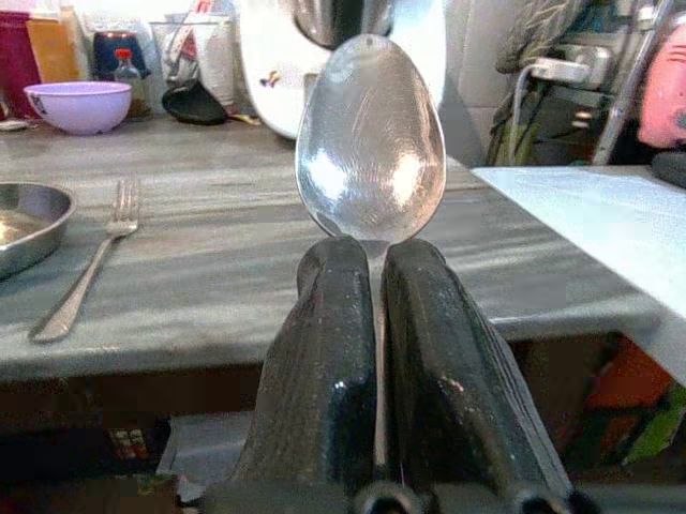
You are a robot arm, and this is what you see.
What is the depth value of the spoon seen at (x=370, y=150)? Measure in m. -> 0.125 meters
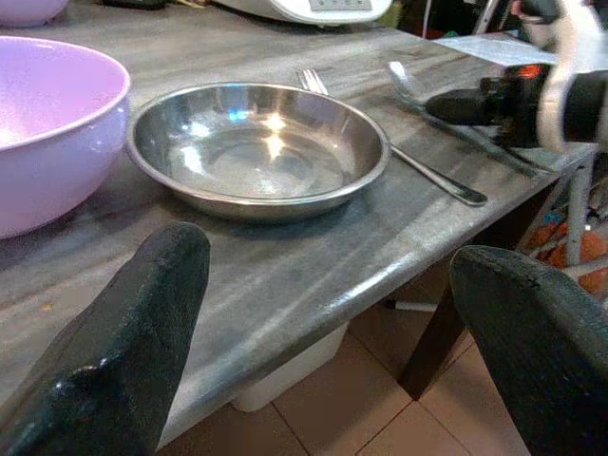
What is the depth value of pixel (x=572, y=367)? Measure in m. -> 0.061 meters
